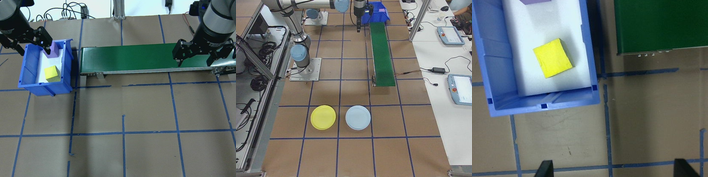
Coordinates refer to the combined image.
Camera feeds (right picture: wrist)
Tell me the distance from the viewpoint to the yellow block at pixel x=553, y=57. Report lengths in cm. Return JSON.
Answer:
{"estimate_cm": 40.1}
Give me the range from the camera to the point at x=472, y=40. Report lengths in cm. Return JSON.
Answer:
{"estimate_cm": 50.1}
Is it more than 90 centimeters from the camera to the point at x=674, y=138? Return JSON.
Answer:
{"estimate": false}
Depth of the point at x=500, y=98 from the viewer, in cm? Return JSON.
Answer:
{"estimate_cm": 39.5}
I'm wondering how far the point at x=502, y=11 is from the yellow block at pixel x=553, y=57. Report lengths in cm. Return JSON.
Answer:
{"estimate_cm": 16.7}
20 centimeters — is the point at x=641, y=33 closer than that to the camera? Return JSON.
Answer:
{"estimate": false}
